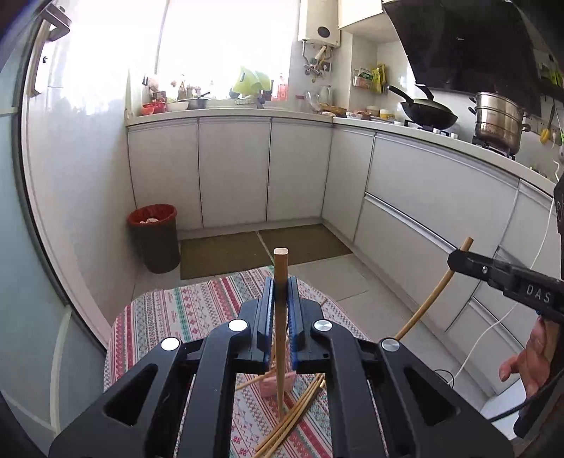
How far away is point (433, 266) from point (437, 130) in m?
0.61

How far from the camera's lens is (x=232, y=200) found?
4.163 feet

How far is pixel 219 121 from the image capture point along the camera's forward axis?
1.01 meters

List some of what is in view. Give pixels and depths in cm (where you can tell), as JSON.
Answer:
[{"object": "patterned tablecloth", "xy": [197, 310], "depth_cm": 52.3}, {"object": "red-rimmed waste bin", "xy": [155, 238], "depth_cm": 90.4}, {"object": "pink perforated utensil basket", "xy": [273, 384]}, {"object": "wooden chopstick", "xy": [281, 338]}, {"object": "steel pot", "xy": [499, 120]}, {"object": "wok", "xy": [428, 113], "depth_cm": 77.1}]

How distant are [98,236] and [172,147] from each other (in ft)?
2.04

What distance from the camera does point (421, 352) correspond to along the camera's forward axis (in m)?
0.66

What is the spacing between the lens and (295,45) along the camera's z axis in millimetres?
1321

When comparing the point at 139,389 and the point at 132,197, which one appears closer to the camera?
the point at 139,389

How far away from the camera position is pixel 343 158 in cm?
121.3

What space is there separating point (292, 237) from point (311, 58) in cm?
149.5

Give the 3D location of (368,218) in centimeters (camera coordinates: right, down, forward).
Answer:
(45.5, -6.5, 108.7)

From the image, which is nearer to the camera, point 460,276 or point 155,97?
point 460,276

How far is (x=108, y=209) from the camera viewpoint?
673 millimetres

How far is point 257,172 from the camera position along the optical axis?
1.23 meters

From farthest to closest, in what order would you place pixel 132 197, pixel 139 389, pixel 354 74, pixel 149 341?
pixel 354 74 → pixel 132 197 → pixel 149 341 → pixel 139 389

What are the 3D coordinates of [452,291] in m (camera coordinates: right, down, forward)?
(0.655, 0.234, 0.624)

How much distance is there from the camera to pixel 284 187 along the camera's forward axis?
4.425 feet

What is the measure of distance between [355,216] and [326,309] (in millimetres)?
747
